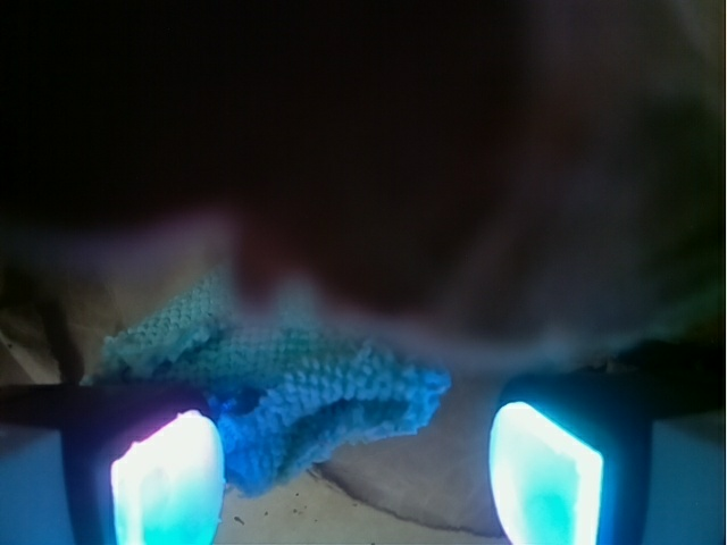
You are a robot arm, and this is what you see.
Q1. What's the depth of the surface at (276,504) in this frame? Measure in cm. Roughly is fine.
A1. 10cm.

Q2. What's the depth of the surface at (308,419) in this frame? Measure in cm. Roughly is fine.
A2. 9cm.

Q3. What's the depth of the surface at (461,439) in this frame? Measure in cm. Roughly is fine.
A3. 10cm.

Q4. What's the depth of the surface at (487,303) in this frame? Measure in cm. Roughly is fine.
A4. 10cm.

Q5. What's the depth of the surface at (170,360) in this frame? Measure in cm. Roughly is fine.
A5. 9cm.

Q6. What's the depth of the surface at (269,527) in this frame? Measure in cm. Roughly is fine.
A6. 10cm.

